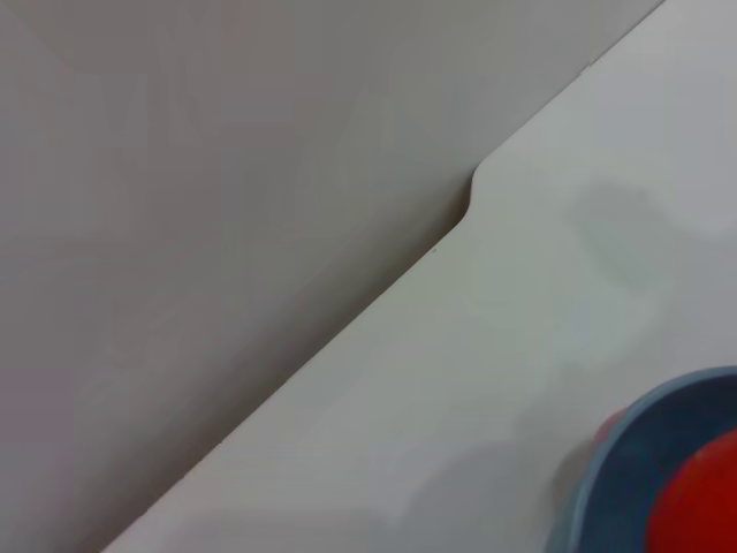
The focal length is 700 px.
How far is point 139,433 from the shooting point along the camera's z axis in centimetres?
35.8

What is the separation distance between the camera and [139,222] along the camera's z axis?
11.19 inches

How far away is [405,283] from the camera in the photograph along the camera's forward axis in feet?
1.409

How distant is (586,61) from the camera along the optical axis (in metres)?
0.551

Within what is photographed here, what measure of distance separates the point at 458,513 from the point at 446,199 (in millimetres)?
223

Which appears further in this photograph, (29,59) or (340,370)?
(340,370)

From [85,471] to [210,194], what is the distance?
0.151m

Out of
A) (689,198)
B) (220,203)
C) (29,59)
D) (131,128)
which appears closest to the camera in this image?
(29,59)

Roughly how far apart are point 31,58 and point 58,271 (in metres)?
0.083

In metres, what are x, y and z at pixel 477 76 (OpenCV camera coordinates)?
(0.071, -0.124, 0.430)

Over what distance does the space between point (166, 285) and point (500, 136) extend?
28.1 cm

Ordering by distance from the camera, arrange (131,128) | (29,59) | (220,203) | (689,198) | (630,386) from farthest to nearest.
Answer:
(689,198) → (630,386) → (220,203) → (131,128) → (29,59)

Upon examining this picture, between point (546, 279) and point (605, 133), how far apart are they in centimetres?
14.9

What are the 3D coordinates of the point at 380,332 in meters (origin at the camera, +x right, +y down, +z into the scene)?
(0.012, 0.031, 0.408)

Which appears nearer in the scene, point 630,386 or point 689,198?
point 630,386

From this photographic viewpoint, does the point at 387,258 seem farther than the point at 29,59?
Yes

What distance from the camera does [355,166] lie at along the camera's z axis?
37.9 cm

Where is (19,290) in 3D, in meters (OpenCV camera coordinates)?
(-0.125, 0.004, 0.258)

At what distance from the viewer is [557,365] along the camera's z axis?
386 mm

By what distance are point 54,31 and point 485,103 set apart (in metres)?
0.297

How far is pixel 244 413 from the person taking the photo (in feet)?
1.384

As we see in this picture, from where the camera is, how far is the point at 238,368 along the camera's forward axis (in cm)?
39.5

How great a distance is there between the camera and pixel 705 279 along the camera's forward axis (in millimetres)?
418
